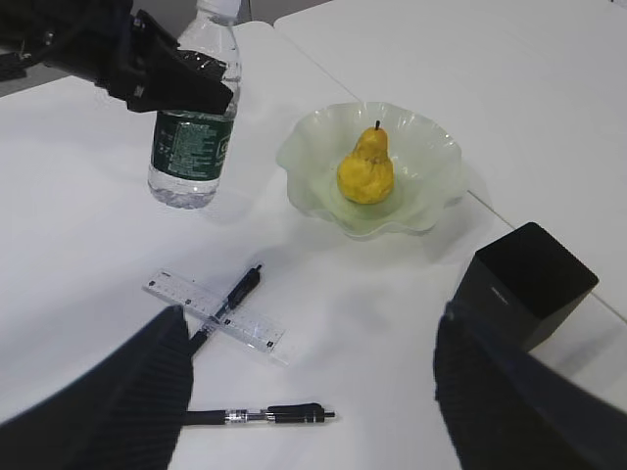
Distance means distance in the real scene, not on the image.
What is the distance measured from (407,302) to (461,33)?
1.852 ft

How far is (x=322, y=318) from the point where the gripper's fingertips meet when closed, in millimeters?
369

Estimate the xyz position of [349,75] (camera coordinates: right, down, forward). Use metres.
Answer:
(0.054, -0.223, 0.762)

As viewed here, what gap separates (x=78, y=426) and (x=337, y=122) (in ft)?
1.869

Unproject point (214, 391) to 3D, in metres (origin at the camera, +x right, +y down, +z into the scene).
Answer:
(-0.091, 0.157, 0.432)

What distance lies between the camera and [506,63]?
79.2 cm

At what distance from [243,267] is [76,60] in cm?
27.4

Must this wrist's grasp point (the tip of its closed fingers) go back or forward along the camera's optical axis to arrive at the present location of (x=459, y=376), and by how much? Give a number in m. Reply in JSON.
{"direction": "back", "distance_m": 0.018}

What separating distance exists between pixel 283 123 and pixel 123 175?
22.3 cm

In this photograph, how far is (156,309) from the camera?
0.485 metres

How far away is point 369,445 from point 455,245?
0.241 meters

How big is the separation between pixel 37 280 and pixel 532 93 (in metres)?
0.710

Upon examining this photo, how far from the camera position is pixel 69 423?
7.0cm

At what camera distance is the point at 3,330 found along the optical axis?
46.8cm

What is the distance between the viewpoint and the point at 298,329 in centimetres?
47.4

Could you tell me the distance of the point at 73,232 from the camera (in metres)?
0.547

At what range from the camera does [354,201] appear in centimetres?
56.8

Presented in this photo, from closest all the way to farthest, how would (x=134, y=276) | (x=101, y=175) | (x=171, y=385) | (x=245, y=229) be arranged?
1. (x=171, y=385)
2. (x=134, y=276)
3. (x=245, y=229)
4. (x=101, y=175)

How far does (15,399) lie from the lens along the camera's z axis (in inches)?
16.77

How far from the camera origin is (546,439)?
2.71 inches

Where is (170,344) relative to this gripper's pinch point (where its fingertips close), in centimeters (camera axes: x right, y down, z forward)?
(-2.9, 0.2, -1.9)

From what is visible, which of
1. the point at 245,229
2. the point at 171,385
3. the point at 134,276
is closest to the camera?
the point at 171,385

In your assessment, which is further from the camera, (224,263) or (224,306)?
(224,263)

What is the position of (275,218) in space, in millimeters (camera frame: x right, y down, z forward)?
(-47, 3, 565)

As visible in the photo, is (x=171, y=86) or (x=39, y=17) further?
(x=171, y=86)

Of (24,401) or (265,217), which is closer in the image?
(24,401)

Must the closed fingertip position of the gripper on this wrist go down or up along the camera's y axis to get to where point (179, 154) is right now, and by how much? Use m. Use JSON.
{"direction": "up", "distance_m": 0.074}
